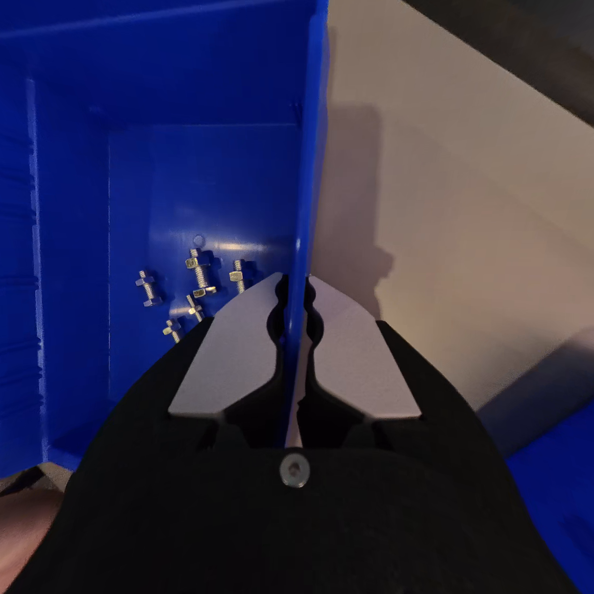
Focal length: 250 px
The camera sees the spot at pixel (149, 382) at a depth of 7.0 cm.
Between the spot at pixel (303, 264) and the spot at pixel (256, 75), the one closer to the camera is the spot at pixel (303, 264).
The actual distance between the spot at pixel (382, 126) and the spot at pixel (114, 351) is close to 28.8 cm.
